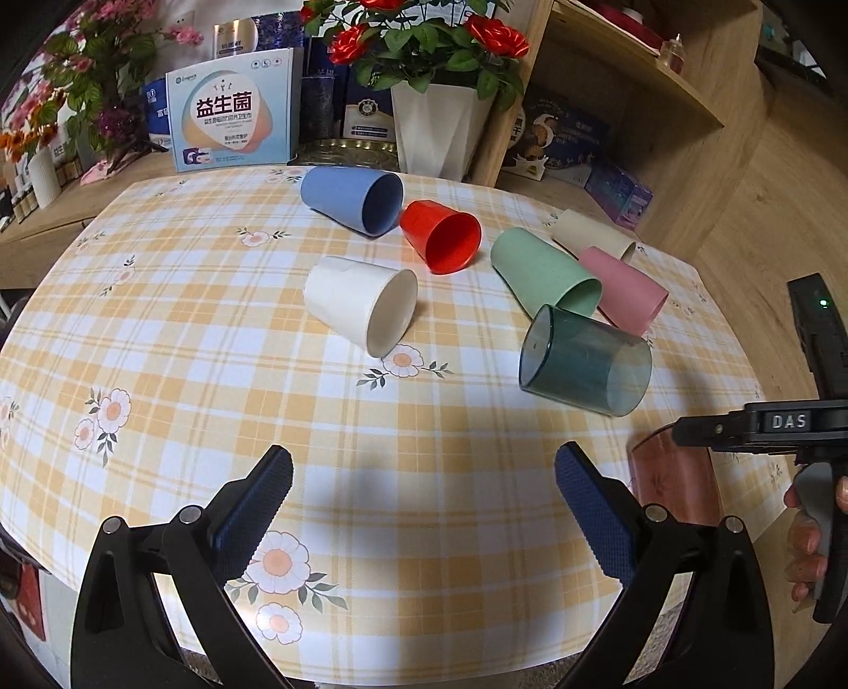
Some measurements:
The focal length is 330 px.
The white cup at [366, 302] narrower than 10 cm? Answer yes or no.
Yes.
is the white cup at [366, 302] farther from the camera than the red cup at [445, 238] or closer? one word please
Closer.
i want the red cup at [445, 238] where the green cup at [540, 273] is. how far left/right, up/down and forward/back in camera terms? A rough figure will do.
Right: 8 cm / down: 5 cm / back: 6 cm.
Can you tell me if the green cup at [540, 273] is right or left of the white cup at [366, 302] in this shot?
Right.
